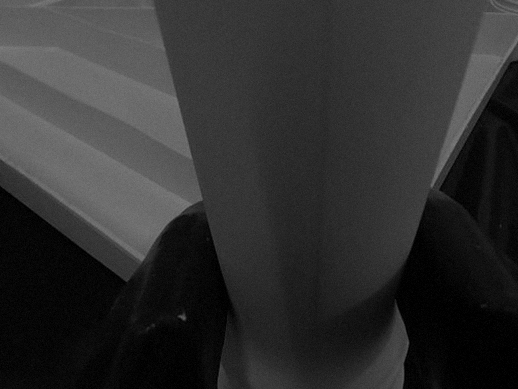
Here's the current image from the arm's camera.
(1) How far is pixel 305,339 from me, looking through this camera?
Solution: 7.1 centimeters
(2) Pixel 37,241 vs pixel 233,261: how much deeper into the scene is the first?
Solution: 10.4 centimeters
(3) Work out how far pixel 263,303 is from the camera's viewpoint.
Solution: 6.8 centimeters
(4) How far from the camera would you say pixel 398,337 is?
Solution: 8.4 centimeters
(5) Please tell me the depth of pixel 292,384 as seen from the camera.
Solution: 8.0 centimeters
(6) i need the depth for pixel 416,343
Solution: 6.7 centimeters
